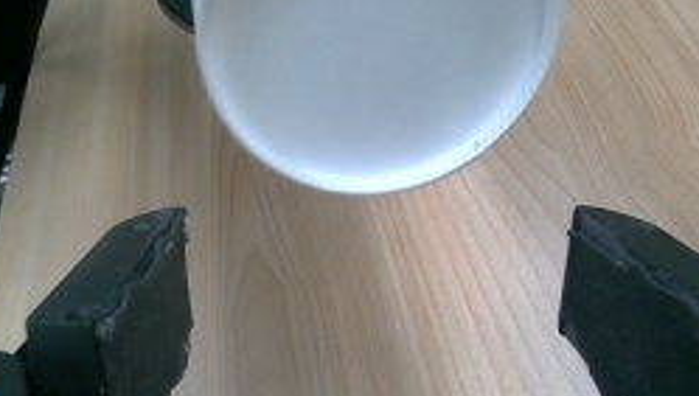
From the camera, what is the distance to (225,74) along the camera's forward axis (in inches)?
4.10

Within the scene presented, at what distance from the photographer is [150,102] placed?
33.0 centimetres

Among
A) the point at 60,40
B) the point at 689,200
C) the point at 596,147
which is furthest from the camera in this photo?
the point at 60,40

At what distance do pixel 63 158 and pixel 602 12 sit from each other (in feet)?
0.92

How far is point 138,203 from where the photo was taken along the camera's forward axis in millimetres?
284

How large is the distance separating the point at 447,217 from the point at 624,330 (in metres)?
0.16

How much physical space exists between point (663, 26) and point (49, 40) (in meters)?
0.35

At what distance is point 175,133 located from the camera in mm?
309

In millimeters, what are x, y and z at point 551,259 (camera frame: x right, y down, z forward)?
(73, 23, 224)

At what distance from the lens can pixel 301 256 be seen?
246mm

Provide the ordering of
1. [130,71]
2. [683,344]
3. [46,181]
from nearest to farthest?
1. [683,344]
2. [46,181]
3. [130,71]

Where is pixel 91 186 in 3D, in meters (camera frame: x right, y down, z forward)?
(-0.128, -0.005, 0.297)

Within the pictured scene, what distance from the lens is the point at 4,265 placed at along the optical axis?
275 millimetres

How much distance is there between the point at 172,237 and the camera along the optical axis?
87mm

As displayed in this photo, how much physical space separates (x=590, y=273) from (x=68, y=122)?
0.31 m

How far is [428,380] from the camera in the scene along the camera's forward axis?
205 mm

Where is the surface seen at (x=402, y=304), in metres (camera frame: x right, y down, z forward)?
(0.019, 0.039, 0.224)

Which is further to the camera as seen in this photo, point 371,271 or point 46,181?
point 46,181

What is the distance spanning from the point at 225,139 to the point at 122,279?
0.753 feet

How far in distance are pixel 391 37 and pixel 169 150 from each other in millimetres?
219

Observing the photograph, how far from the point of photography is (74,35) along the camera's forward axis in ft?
1.27

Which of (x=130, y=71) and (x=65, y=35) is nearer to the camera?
(x=130, y=71)
